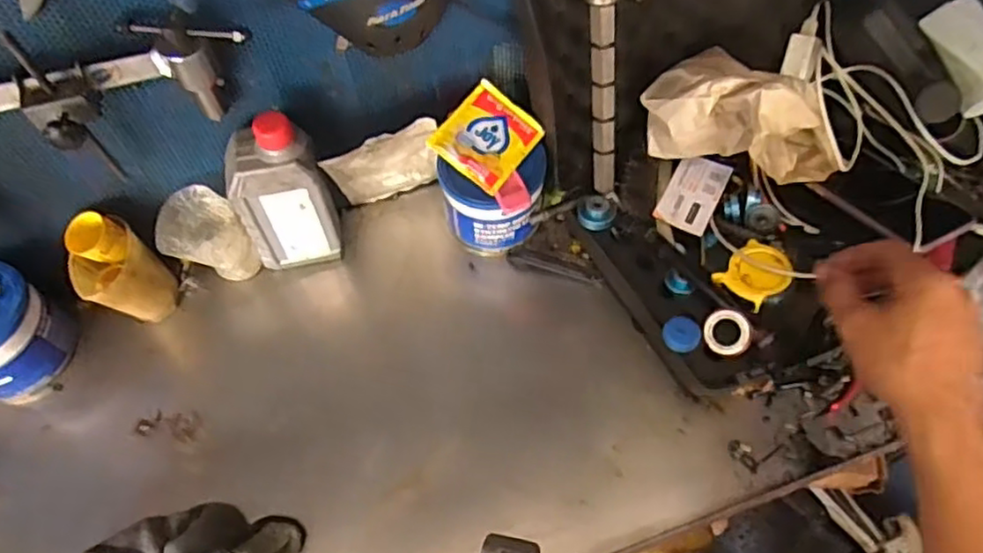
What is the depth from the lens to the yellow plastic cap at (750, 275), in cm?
57.9
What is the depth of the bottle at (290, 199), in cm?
63.5
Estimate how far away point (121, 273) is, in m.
0.598
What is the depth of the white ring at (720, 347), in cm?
56.6
